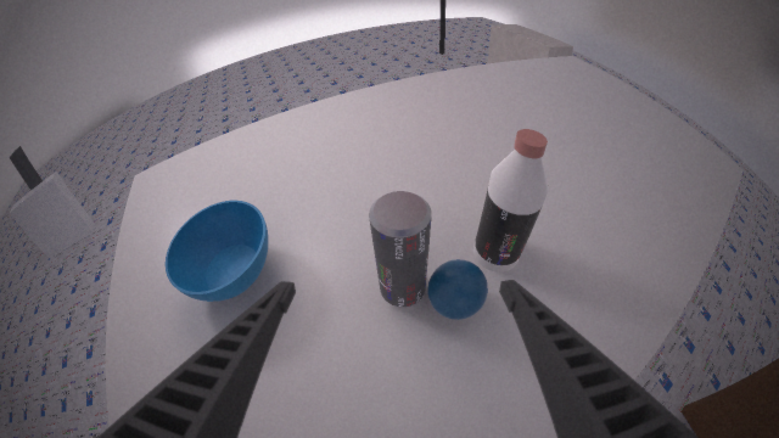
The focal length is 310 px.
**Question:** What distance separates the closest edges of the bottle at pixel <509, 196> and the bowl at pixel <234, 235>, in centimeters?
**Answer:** approx. 24.9 centimeters

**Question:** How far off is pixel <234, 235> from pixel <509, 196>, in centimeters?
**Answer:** approx. 36.1 centimeters

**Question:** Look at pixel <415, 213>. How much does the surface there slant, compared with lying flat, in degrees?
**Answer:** approx. 0 degrees

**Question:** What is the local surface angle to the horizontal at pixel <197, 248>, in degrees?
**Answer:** approx. 58 degrees

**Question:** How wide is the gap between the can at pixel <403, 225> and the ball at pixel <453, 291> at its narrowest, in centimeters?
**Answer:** approx. 0.4 centimeters

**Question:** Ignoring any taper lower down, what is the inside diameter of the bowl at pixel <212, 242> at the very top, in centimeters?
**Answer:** approx. 14.0 centimeters

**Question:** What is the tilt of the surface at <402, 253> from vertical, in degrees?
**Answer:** approx. 0 degrees

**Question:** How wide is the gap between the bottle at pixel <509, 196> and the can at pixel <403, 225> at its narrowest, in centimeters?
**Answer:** approx. 7.4 centimeters

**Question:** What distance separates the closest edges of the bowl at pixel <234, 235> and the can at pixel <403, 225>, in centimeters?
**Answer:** approx. 13.0 centimeters

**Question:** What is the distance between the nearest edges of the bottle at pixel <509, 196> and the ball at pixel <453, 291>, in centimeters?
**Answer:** approx. 3.2 centimeters

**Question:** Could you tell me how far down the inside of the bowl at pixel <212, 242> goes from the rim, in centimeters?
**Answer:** approx. 5.8 centimeters

